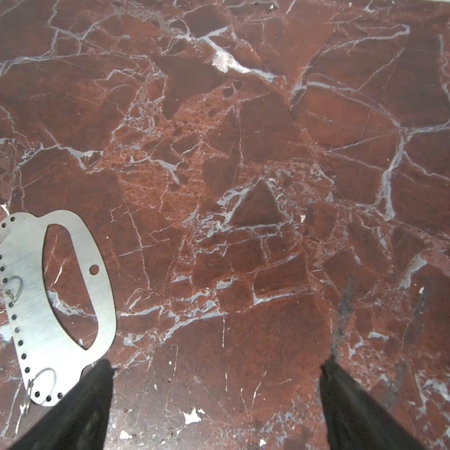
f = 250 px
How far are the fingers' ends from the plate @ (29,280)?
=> 191 mm.
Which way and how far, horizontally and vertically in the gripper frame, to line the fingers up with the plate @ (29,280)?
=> Left: 150 mm, then down: 45 mm.
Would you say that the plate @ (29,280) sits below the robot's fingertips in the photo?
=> No.
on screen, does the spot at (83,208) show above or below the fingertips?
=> Above.
